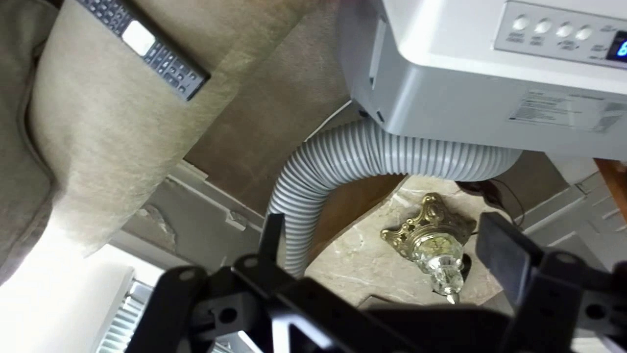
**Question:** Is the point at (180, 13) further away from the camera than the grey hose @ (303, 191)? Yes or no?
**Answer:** No.

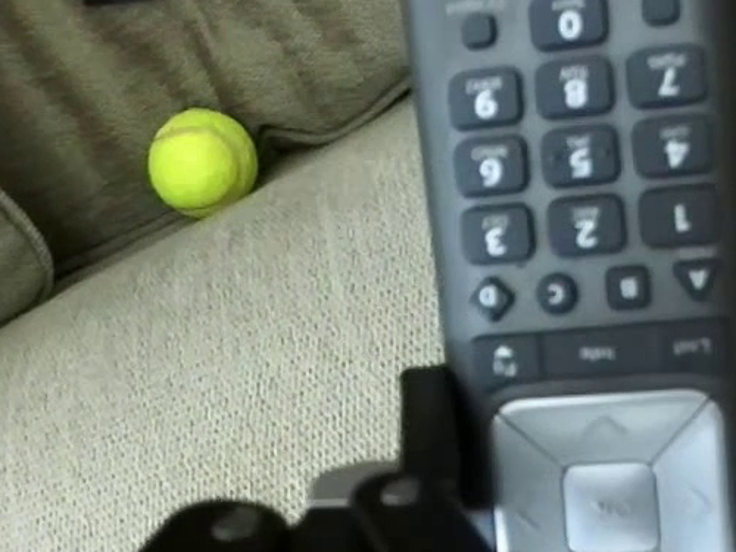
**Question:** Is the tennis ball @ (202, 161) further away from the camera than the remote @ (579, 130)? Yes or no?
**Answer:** Yes.

